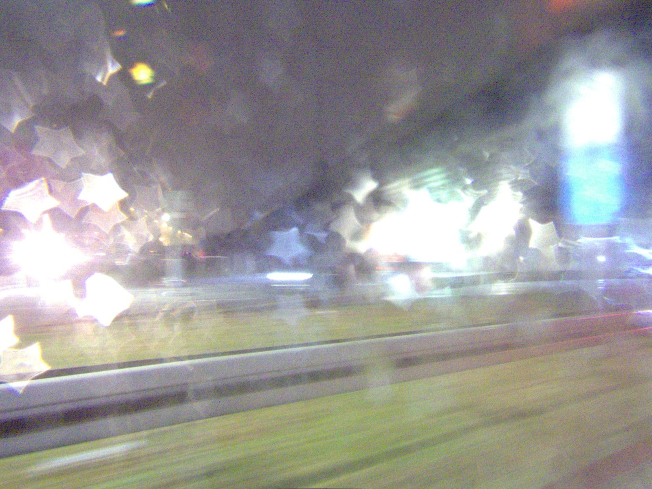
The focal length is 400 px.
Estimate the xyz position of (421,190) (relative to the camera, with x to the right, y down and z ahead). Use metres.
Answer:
(6.12, -3.30, 25.82)

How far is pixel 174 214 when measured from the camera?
15.2 meters

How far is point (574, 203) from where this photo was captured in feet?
17.3

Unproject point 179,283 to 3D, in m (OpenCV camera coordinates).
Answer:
(-5.38, 1.37, 14.70)

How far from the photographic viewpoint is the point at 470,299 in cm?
1044

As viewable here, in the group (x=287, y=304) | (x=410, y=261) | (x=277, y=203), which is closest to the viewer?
(x=287, y=304)

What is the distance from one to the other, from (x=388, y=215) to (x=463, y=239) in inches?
276

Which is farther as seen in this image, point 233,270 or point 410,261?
point 410,261

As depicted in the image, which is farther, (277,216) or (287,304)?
(277,216)

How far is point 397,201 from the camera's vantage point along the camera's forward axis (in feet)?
94.3

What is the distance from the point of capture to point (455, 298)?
413 inches

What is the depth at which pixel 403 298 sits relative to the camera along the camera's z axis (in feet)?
33.5

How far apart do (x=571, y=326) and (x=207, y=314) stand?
5.92 meters

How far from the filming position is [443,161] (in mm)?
17158

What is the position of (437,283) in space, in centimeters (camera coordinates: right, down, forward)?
(296, 100, 1073)

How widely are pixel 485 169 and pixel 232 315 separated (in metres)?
15.3

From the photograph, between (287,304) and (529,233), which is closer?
(287,304)

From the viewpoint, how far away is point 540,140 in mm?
5386

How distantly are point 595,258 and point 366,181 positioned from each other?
975 inches

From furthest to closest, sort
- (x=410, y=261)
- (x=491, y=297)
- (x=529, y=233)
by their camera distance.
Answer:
(x=529, y=233) → (x=410, y=261) → (x=491, y=297)

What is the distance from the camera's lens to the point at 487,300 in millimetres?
10181

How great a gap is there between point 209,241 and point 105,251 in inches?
995

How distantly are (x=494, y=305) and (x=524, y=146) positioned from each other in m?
4.71
